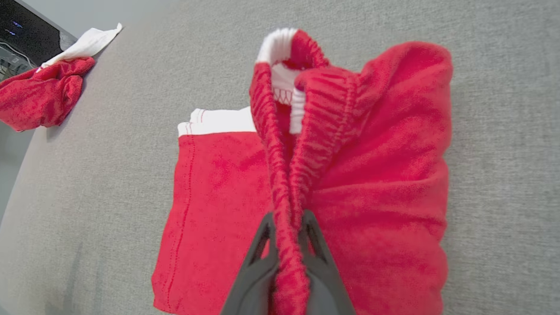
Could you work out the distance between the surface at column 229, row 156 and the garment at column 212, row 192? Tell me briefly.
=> Looks like 1.2 in.
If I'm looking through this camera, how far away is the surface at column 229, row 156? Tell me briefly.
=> Its depth is about 8.6 in.
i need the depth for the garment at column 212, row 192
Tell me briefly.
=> Roughly 8.5 in.
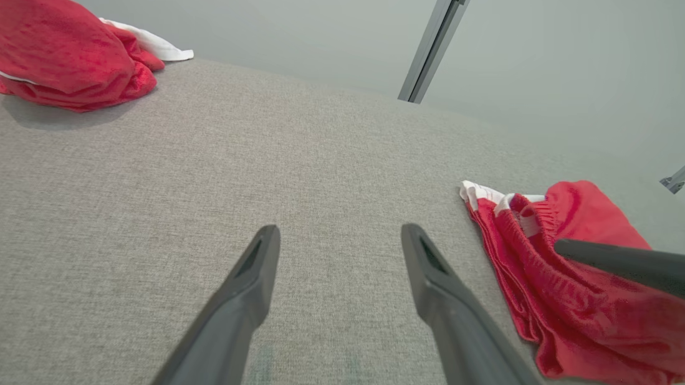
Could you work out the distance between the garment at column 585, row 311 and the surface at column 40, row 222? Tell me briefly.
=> Looks like 12.8 in.
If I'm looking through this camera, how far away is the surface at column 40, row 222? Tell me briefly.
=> Its depth is about 6.8 in.
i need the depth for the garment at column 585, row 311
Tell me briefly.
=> Roughly 7.1 in.
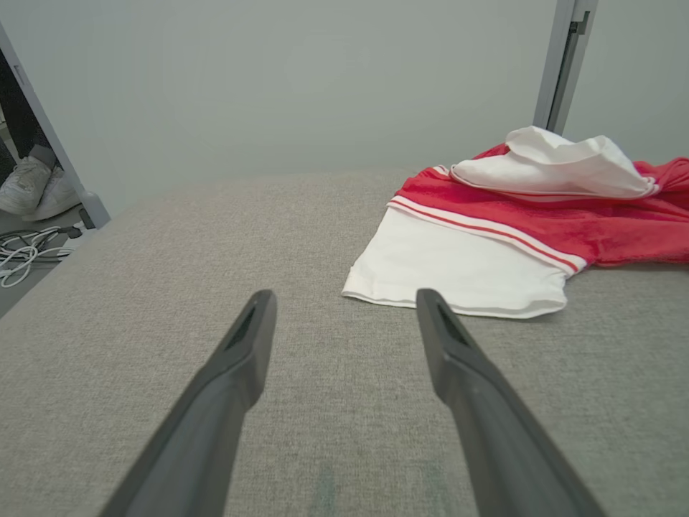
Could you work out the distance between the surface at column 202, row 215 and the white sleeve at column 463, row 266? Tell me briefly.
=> Looks like 10.4 in.
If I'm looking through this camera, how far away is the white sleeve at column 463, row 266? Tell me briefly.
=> Its depth is about 9.6 in.
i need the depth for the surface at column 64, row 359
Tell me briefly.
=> Roughly 9.1 in.
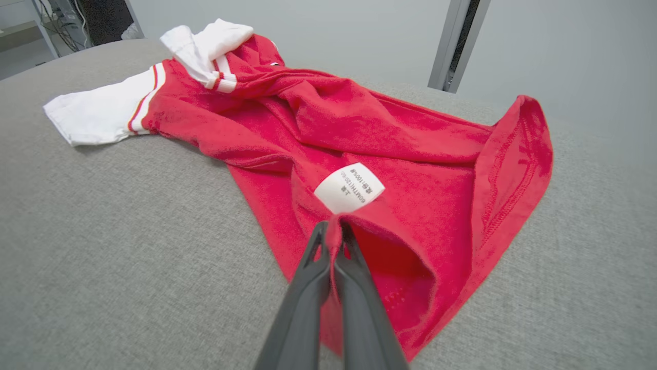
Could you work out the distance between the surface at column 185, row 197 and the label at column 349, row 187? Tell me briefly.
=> Looks like 4.6 in.
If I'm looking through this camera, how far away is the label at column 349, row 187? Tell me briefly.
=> Its depth is about 5.0 in.
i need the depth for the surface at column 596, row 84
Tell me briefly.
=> Roughly 17.4 in.
